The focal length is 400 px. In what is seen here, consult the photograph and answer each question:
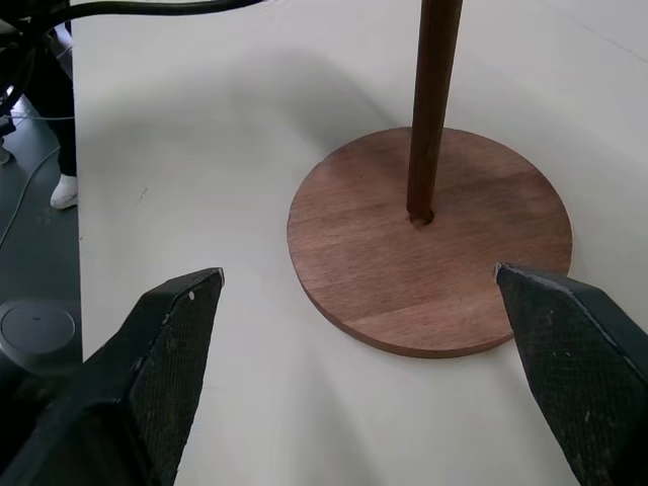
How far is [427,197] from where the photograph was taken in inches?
7.83

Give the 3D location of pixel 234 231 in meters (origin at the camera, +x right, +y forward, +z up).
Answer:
(-0.052, 0.247, 0.007)

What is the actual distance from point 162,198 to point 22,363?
0.711 ft

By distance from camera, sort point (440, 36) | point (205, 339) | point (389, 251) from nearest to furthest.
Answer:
point (205, 339) < point (440, 36) < point (389, 251)

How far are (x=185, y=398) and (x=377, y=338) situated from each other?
0.403 ft

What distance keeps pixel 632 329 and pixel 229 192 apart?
0.233 meters

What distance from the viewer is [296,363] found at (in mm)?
195

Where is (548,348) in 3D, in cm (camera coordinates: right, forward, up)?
(4.6, 7.9, -2.1)

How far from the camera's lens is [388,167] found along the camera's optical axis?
0.789 ft

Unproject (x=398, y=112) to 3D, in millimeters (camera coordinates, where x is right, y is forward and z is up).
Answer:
(58, 289, 94)

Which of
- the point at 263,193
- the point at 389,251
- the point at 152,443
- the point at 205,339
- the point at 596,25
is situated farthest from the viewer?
the point at 596,25

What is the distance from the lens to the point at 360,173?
0.788 feet

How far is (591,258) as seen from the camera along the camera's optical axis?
20.8 centimetres

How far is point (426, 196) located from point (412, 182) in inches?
0.44

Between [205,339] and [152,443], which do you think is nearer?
[152,443]

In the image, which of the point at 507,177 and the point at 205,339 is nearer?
the point at 205,339

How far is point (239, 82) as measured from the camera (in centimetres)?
33.4

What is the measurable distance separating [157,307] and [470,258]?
0.540 ft

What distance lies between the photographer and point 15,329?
0.355 metres

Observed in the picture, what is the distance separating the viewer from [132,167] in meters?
0.294

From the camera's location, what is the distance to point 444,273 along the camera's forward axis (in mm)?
196

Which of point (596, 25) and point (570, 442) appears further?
point (596, 25)

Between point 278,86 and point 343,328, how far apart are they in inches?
8.52
